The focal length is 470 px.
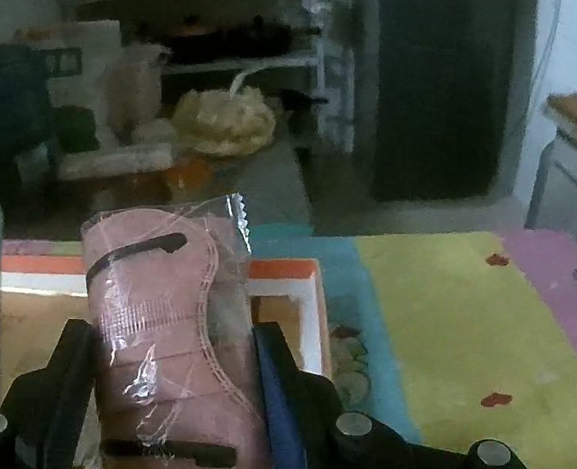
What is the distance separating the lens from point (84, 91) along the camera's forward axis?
1167 millimetres

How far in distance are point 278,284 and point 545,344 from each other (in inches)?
7.62

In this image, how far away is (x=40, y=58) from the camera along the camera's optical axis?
0.859 metres

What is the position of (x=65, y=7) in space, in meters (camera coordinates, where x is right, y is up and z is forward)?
(-0.827, 0.890, 1.544)

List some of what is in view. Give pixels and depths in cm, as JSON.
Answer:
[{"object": "colourful mat", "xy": [479, 377], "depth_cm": 26.8}]

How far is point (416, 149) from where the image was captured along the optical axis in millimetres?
1896

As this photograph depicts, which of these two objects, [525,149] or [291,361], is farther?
[525,149]

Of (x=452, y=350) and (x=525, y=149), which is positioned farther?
(x=525, y=149)

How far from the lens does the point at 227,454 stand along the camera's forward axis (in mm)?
94

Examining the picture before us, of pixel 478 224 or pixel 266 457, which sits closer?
pixel 266 457

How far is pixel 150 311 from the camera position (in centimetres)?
11.2

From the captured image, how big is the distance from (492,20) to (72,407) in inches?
77.94

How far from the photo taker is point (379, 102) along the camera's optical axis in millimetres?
1758

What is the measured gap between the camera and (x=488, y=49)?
5.585 feet

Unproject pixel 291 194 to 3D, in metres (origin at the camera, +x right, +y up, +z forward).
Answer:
(0.007, 0.085, 1.036)

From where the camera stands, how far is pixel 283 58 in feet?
6.013

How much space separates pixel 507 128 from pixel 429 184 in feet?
1.489

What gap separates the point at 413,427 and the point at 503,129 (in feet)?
6.508
